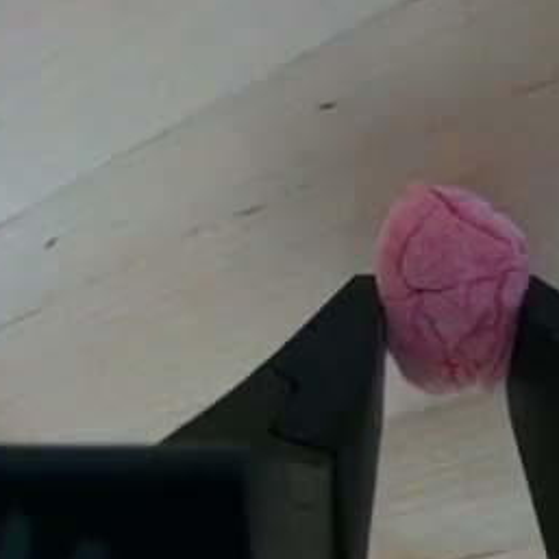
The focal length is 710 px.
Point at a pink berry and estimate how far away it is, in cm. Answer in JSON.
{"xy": [453, 251], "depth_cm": 9.7}
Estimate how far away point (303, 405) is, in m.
0.065
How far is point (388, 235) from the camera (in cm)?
10.1
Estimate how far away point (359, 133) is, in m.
0.112
